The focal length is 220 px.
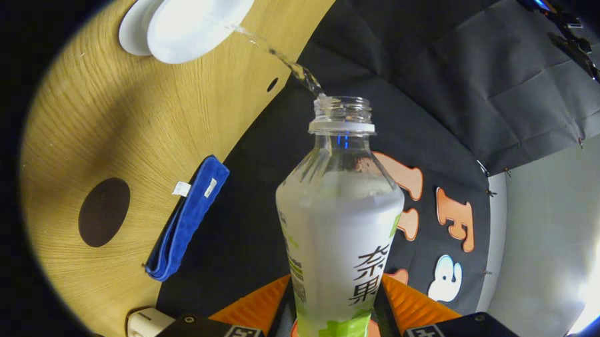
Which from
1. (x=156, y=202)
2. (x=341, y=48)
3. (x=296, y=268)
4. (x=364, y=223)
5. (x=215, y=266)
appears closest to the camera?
(x=364, y=223)

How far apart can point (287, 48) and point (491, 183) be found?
1.682m

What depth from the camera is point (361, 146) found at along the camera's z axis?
0.086 metres

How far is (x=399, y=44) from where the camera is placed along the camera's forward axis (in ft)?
2.110

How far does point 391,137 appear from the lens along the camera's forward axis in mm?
815

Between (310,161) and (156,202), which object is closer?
(310,161)

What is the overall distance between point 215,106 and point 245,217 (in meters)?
0.333

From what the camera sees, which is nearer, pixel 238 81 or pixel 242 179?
pixel 238 81

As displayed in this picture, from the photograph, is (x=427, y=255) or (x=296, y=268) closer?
(x=296, y=268)

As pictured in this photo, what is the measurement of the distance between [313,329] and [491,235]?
155.6 cm

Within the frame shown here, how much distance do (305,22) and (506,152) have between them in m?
1.448

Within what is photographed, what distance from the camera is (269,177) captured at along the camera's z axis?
619 mm

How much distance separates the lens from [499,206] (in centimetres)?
110.8

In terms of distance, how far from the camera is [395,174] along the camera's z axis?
2.486ft

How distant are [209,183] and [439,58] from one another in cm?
94.6

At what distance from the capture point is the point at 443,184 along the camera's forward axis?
85.3cm

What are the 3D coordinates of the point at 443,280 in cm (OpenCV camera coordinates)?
(59.1, 53.7, 63.7)

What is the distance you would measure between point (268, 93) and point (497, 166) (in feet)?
5.296

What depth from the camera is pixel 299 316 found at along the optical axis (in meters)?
0.106

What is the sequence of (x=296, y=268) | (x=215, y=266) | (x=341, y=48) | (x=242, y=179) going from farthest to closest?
(x=341, y=48) > (x=242, y=179) > (x=215, y=266) > (x=296, y=268)

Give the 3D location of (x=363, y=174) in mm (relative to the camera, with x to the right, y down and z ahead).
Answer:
(24, 2, 79)

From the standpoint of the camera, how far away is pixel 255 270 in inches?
19.07

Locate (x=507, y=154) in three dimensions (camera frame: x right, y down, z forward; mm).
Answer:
(1363, -145, 929)
